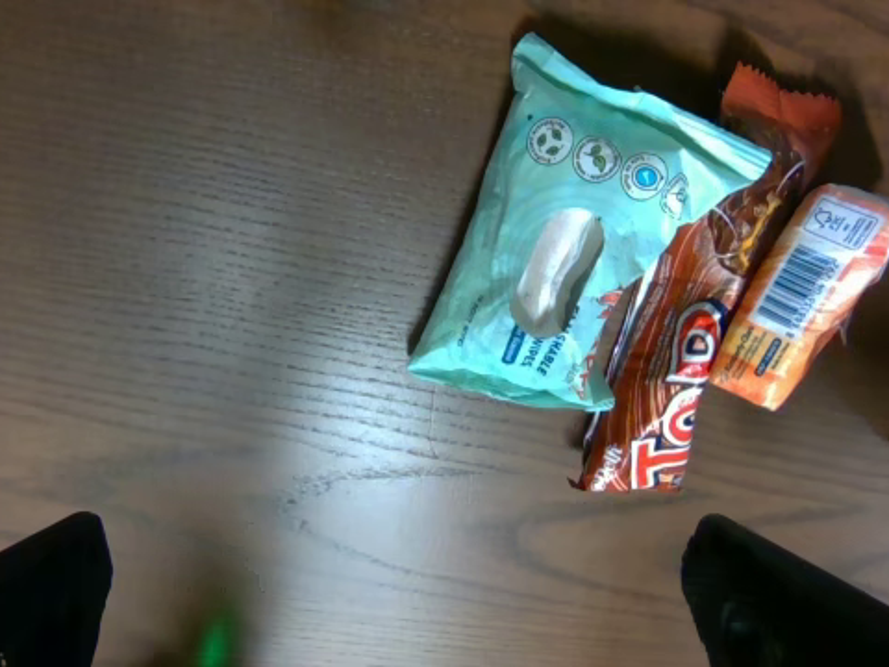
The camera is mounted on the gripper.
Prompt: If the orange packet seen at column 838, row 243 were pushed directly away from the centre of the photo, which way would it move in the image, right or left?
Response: right

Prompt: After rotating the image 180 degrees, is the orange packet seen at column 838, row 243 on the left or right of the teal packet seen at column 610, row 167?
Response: left

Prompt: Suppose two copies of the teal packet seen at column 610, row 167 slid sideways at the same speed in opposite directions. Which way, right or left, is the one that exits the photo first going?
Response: right

